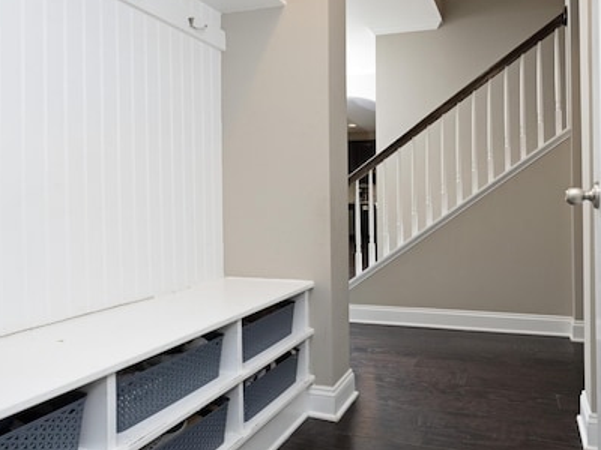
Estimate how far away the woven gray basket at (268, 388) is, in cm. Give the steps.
Opposite edges: (297, 347), (244, 421)
Actual span ≈ 32.9 cm
Span in the image = √((297 − 244)² + (421 − 347)²) = 91 px
Focal length ≈ 480 px
Depth = focal length × actual span ÷ span in the image = 480 × 32.9 ÷ 91 = 173.5 cm
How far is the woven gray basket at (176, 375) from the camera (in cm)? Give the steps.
Opposite edges: (117, 404), (222, 346)
Actual span ≈ 31.5 cm
Span in the image = √((222 − 117)² + (404 − 346)²) = 120 px
Depth = focal length × actual span ÷ span in the image = 480 × 31.5 ÷ 120 = 126.0 cm
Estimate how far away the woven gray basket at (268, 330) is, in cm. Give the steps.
Opposite edges: (293, 300), (244, 361)
Actual span ≈ 28.4 cm
Span in the image = √((293 − 244)² + (361 − 300)²) = 78 px
Depth = focal length × actual span ÷ span in the image = 480 × 28.4 ÷ 78 = 174.8 cm
